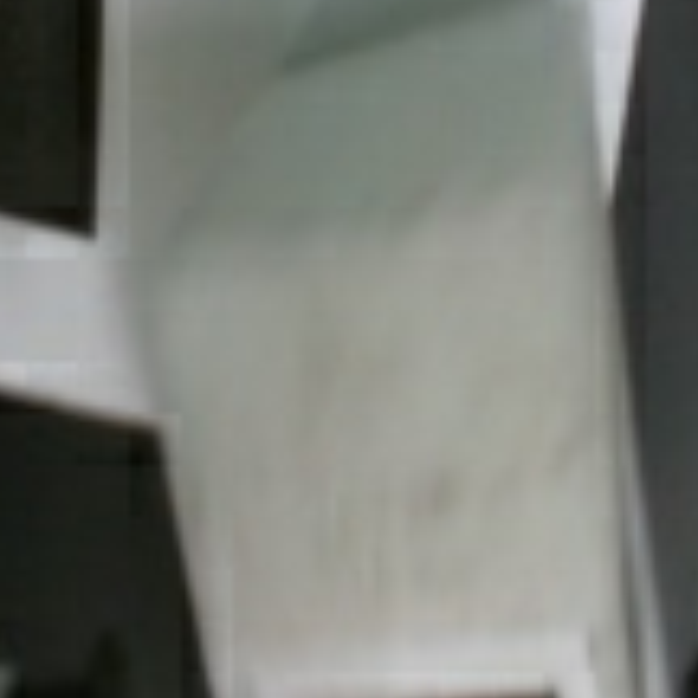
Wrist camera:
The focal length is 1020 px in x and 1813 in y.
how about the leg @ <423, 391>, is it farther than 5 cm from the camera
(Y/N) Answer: Y
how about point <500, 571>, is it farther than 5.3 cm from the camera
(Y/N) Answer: Y
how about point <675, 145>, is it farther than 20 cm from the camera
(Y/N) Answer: N
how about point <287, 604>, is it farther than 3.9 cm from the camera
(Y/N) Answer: Y
